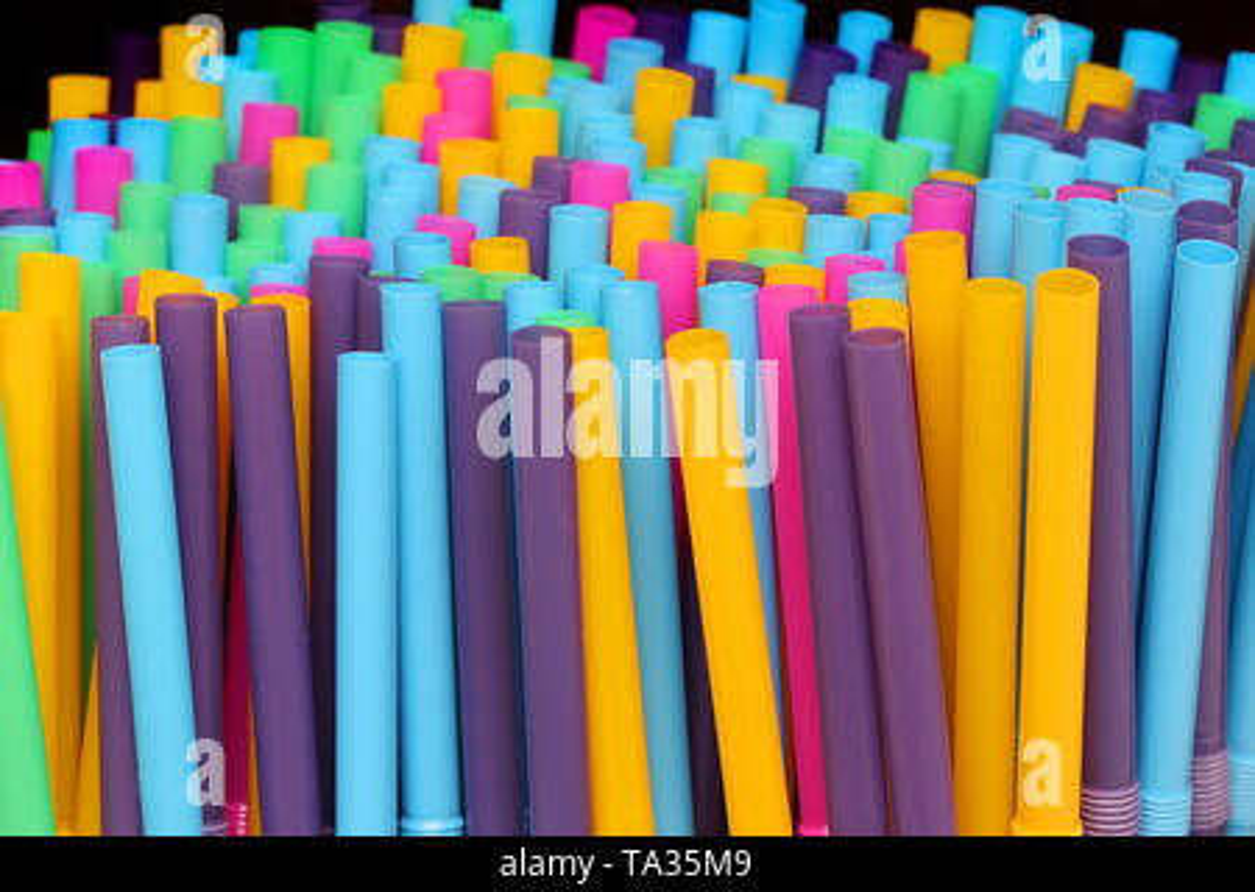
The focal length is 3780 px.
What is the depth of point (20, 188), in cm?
44.3
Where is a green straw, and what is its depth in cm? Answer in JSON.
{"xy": [85, 363], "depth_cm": 39.2}
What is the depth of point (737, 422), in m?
0.364
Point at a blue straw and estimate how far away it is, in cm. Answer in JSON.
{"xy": [1183, 531], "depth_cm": 37.8}
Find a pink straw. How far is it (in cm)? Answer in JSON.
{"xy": [793, 558], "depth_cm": 37.5}
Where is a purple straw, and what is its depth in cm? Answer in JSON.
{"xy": [1108, 558], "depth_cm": 37.2}
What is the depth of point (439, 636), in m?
0.371
